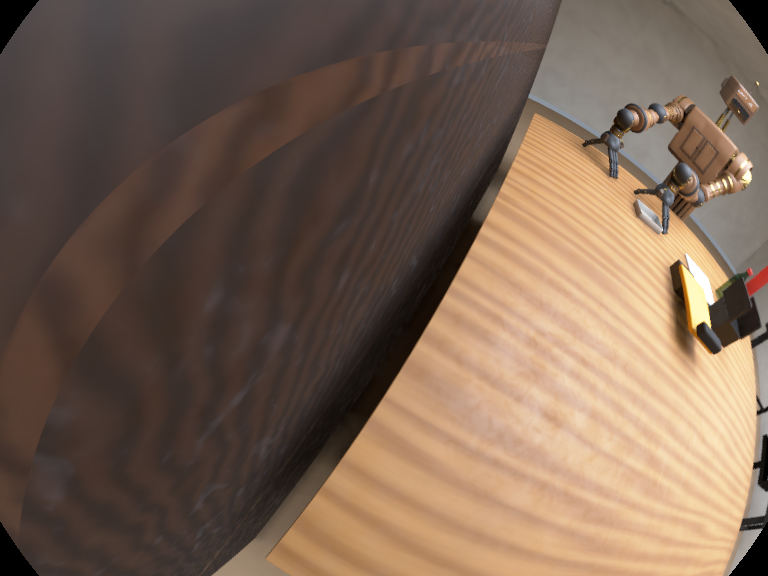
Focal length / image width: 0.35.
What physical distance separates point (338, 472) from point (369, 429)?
2.75 inches

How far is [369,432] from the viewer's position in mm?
307

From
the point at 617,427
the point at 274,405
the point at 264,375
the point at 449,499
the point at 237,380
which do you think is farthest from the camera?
the point at 617,427

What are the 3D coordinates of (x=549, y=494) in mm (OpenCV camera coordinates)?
(242, 302, 261)

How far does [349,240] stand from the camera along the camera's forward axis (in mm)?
198

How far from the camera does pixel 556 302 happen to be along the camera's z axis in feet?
1.385

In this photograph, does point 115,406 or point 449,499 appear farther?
point 449,499

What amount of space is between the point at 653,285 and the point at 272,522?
151.6 centimetres

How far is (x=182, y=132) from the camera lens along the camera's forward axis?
0.052 meters

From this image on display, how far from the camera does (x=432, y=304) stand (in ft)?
4.098

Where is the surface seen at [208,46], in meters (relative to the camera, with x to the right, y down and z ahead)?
(-0.047, -0.064, 0.040)

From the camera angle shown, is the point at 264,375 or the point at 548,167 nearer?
the point at 264,375

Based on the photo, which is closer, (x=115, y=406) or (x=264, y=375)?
(x=115, y=406)

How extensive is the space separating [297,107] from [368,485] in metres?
0.365

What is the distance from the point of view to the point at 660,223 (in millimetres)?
594

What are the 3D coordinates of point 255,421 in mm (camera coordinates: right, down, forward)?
(-114, 118, 202)

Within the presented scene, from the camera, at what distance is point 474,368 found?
1.172ft

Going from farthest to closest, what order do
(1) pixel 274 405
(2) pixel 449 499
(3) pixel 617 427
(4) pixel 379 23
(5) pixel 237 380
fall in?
(3) pixel 617 427 → (2) pixel 449 499 → (1) pixel 274 405 → (5) pixel 237 380 → (4) pixel 379 23

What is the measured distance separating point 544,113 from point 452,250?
3.454m

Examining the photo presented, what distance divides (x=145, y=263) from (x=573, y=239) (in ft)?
2.254

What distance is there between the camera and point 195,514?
15.4cm

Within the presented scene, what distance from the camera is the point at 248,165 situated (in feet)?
0.269

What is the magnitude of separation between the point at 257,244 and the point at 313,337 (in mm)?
140
